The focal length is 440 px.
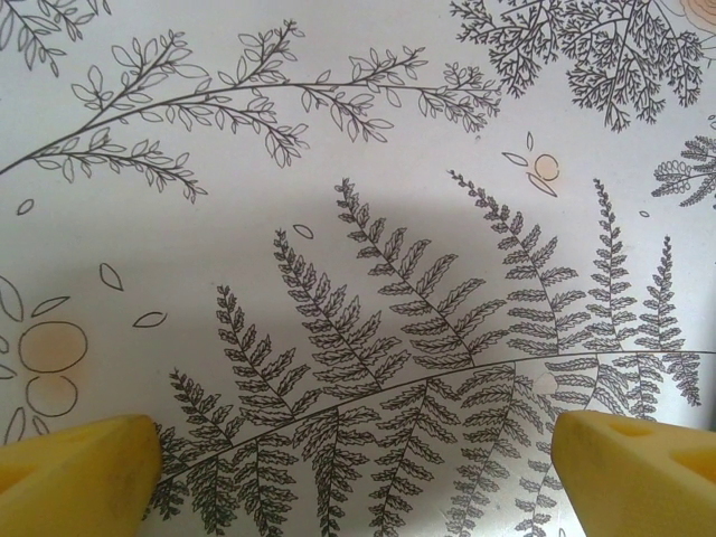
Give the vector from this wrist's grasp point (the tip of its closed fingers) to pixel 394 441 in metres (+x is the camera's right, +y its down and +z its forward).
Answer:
(0.006, 0.007, 0.012)

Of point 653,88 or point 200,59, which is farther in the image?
point 653,88

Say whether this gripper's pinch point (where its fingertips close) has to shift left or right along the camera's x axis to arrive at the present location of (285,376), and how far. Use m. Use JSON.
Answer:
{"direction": "left", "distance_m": 0.019}

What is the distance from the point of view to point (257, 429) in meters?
0.099

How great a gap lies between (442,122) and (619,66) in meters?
0.059

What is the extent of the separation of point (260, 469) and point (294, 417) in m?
0.014

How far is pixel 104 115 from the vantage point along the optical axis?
9.4cm

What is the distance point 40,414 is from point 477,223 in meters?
0.108

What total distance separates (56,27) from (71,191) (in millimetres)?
36

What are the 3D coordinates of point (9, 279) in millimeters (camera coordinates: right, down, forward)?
(-73, 2, 89)

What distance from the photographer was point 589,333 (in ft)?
0.389

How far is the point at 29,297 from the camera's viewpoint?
90 millimetres

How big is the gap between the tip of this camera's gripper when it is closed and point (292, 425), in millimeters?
19

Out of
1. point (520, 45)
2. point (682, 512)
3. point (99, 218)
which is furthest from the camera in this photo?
point (520, 45)

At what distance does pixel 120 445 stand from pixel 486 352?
0.083 metres

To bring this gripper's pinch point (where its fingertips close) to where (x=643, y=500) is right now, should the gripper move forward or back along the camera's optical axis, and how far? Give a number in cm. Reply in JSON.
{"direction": "back", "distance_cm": 2.4}

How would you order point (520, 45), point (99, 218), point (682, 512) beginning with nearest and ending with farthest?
1. point (682, 512)
2. point (99, 218)
3. point (520, 45)

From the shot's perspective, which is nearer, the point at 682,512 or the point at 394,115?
the point at 682,512

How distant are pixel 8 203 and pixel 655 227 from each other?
0.162 meters

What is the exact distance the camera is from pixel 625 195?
0.403 feet

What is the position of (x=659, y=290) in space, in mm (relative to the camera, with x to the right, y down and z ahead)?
(86, 6, 124)

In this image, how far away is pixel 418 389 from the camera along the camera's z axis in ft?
0.352

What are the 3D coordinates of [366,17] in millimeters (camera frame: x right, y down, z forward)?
(1, -63, 108)

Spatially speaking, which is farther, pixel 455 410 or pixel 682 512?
pixel 455 410

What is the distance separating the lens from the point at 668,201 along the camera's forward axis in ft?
0.414

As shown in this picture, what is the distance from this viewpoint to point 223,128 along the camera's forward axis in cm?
10.0

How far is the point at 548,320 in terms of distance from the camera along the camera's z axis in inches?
4.56
